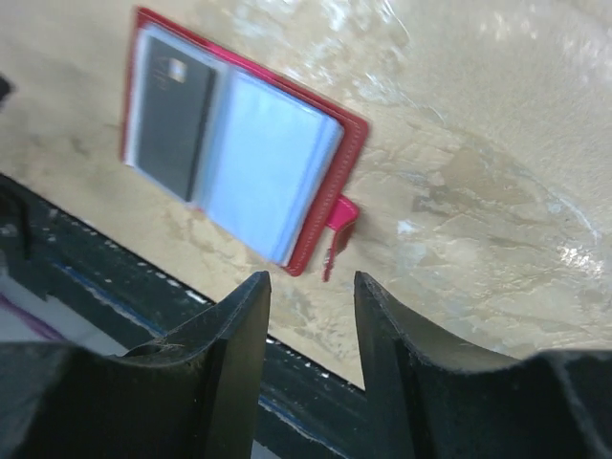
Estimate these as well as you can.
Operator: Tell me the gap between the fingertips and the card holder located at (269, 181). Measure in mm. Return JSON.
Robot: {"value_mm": 84}
